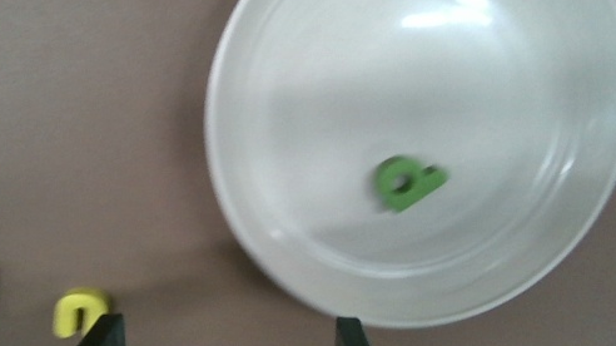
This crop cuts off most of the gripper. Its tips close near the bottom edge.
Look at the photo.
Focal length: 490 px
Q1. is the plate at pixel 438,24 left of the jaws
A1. No

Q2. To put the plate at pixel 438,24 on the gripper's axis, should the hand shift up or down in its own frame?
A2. Up

